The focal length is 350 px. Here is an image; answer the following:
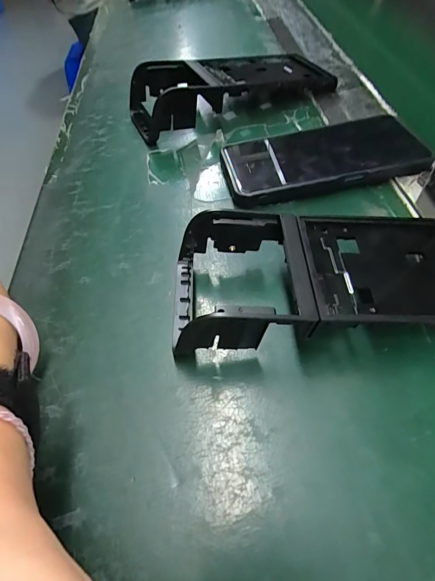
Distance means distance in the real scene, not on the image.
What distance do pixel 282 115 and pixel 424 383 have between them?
0.992 feet

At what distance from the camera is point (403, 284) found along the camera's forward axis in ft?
0.62

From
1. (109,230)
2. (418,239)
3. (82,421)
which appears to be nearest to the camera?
(82,421)

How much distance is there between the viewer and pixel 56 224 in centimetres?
28.4

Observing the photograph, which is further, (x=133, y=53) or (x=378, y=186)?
(x=133, y=53)

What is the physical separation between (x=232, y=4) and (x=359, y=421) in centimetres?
81.5

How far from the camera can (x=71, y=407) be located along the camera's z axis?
18.8cm

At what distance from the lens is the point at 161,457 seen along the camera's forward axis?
0.560 ft

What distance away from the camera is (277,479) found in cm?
16.2

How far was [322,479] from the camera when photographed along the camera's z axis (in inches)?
6.33

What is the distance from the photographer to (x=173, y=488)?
0.16 metres

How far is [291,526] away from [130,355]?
0.12 meters

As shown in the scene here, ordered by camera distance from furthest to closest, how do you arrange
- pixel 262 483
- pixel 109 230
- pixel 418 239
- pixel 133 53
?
pixel 133 53 > pixel 109 230 > pixel 418 239 > pixel 262 483

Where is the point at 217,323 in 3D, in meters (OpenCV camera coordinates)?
(0.000, 0.016, 0.167)

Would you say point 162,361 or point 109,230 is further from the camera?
point 109,230

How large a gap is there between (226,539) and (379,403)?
10.0cm

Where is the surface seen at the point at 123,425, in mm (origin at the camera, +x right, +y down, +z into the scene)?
(-49, 71, 181)

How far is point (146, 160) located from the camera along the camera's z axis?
0.33 metres

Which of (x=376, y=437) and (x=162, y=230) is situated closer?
(x=376, y=437)

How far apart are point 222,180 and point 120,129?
0.540 ft

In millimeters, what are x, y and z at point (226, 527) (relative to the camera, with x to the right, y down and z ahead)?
(4, 104, 152)

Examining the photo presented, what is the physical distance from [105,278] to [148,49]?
1.830ft

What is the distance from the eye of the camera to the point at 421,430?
173mm
